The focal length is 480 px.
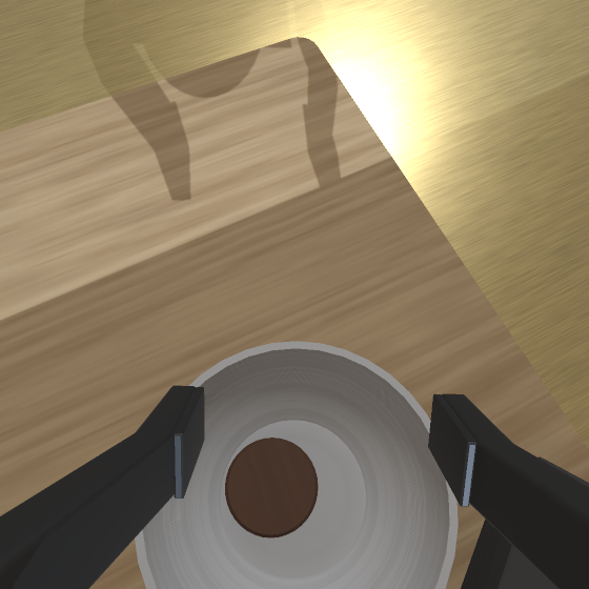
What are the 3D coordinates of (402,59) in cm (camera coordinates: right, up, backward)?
(6.8, 14.8, -30.0)

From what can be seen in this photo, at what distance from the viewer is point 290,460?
17.1cm

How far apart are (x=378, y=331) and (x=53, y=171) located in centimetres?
19.2

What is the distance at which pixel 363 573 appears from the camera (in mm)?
185

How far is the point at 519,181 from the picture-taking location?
0.270 m

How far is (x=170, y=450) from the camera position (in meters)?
0.114

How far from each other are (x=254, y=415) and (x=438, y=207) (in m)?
0.149

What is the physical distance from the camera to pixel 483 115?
0.286m

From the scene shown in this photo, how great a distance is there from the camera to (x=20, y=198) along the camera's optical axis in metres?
0.251

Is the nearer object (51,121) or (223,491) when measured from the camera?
(223,491)

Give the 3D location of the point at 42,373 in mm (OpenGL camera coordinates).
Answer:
(-115, -36, -218)

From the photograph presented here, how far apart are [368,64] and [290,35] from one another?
2.10 inches

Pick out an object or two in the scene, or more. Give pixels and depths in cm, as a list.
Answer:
- cylinder [271, 487]: 16.7 cm
- bowl [357, 462]: 20.6 cm

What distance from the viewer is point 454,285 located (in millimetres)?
244

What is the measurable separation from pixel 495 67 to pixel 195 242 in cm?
22.0

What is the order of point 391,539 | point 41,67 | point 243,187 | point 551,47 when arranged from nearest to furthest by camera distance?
point 391,539 → point 243,187 → point 41,67 → point 551,47

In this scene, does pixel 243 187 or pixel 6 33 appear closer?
pixel 243 187

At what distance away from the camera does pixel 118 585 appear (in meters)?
0.189
